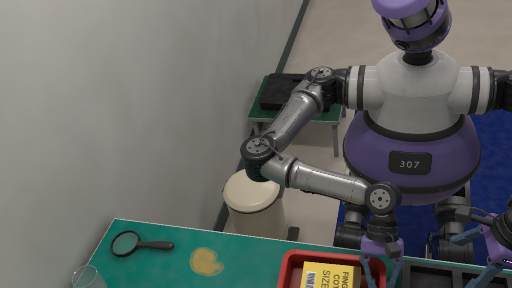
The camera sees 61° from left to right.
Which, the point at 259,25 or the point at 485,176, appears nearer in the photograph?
the point at 485,176

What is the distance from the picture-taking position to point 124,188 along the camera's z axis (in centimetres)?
138.3

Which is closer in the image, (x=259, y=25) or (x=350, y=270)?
(x=350, y=270)

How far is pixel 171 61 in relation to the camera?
1.62 meters

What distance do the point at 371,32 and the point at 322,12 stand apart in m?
0.55

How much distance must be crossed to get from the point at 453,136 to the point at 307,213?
1.08 m

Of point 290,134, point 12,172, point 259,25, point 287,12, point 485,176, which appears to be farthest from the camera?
point 287,12

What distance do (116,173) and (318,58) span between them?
2.17m

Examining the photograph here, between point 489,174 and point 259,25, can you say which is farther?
point 259,25

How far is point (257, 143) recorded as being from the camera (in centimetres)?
107.1

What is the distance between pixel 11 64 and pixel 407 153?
1022mm

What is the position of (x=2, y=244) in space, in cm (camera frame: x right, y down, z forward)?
(-55.7, 22.1, 95.9)

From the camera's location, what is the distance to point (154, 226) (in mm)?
1254

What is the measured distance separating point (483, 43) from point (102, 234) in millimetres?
2786

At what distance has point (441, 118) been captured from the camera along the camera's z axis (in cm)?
117.3

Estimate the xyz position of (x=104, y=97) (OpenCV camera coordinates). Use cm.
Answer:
(-43.8, -13.4, 126.2)

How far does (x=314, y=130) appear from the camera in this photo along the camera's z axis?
262.6cm

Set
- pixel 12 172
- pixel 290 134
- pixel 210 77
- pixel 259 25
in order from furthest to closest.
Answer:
pixel 259 25 → pixel 210 77 → pixel 290 134 → pixel 12 172

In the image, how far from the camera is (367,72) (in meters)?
1.20

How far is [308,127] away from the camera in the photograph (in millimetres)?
2655

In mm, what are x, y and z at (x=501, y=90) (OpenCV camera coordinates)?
(632, -138, 1123)

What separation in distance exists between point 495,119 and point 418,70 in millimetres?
1605

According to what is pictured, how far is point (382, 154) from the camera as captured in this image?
1278mm
